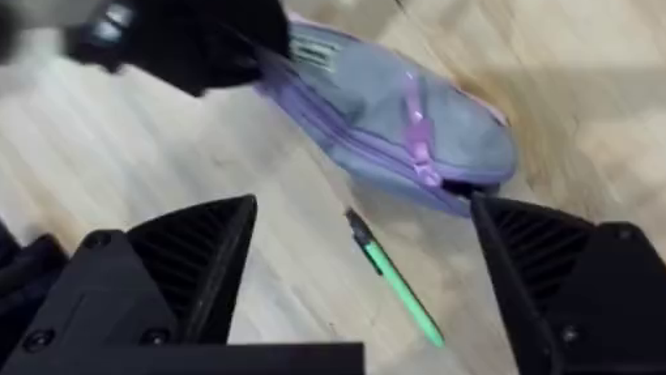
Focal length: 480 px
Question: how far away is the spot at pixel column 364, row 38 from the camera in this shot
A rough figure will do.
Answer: approximately 380 millimetres

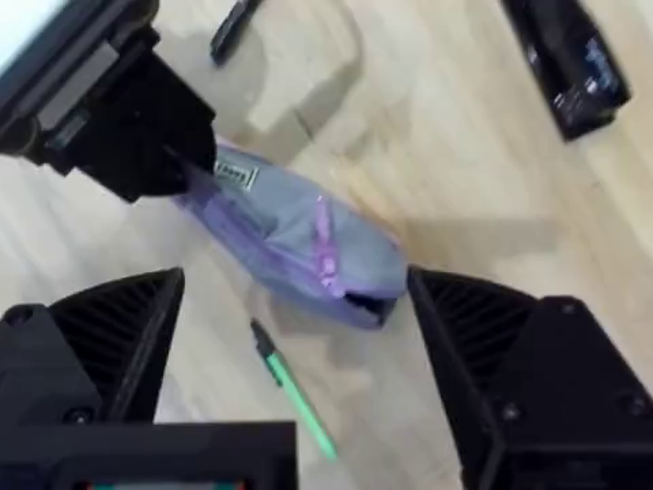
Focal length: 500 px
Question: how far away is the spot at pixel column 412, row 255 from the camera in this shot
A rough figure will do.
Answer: approximately 442 millimetres

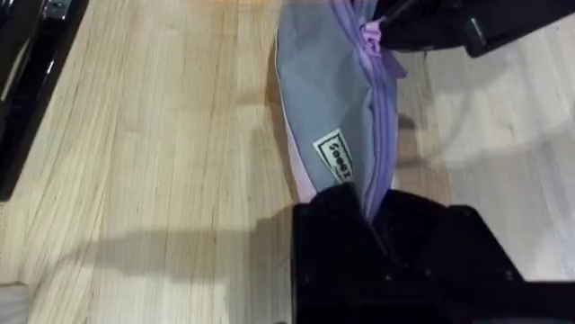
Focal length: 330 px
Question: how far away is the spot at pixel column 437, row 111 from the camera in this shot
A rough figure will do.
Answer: approximately 302 millimetres

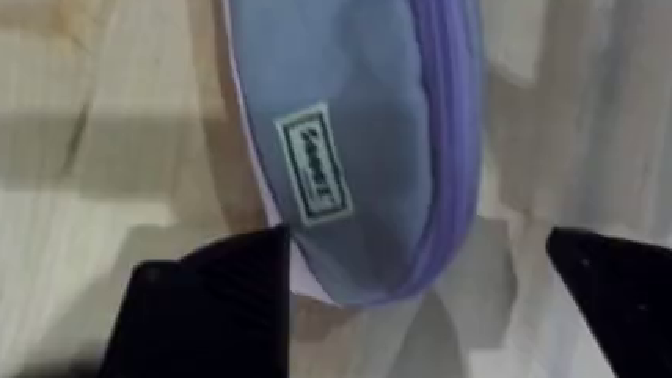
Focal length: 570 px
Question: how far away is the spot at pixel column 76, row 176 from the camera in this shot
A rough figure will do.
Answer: approximately 225 millimetres

